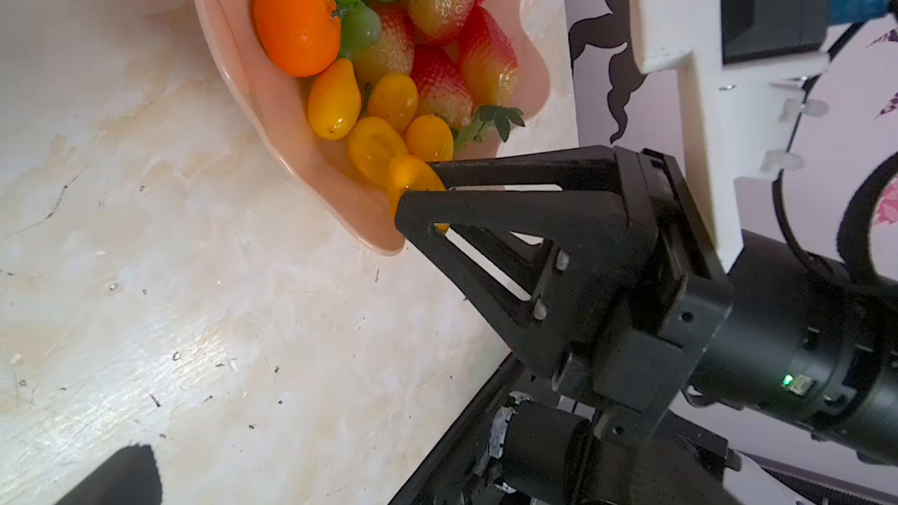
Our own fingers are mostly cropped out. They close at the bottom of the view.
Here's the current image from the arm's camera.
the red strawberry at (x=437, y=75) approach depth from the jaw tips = 8.4in.
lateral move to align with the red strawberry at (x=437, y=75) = Right: 1.1in.
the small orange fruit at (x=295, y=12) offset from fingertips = Left: 1.5in; up: 2.2in; forward: 6.2in.
